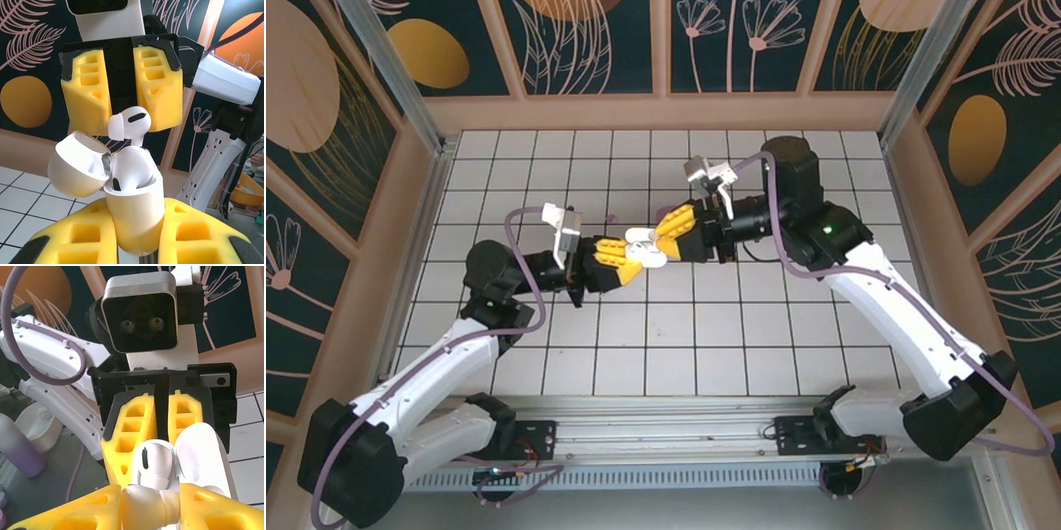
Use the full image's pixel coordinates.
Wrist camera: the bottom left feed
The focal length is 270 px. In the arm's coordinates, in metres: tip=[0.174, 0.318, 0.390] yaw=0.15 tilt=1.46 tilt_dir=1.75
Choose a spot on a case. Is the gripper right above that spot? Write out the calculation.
Case: at (204, 452)
Where the gripper would land: (151, 500)
Offset right in the picture ≈ 0.021 m
Offset up in the picture ≈ 0.022 m
Picture right, in the arm's axes = (cos(yaw), sin(yaw)) = (cos(0.15), sin(0.15)) = (0.989, 0.149)
Picture up, in the arm's axes = (-sin(yaw), cos(yaw)) = (-0.149, 0.989)
Move = offset right · picture right + offset up · picture up = 0.021 · (0.989, 0.149) + 0.022 · (-0.149, 0.989) = (0.017, 0.025) m
New position = tip + move = (0.174, 0.318) + (0.017, 0.025) = (0.191, 0.343) m
Distance to move = √(0.017² + 0.025²) = 0.030 m
Lined up (within 0.02 m)? 0.030 ≥ 0.02, so no
